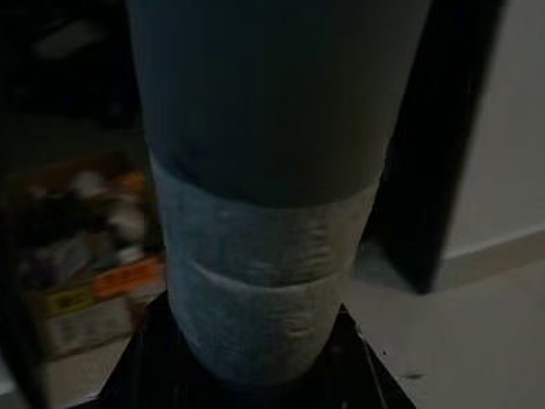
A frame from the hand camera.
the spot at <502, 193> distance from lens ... 908 mm
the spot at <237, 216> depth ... 56 mm
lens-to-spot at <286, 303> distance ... 62 mm
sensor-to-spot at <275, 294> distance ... 61 mm
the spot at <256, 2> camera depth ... 53 mm
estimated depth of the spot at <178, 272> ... 64 mm
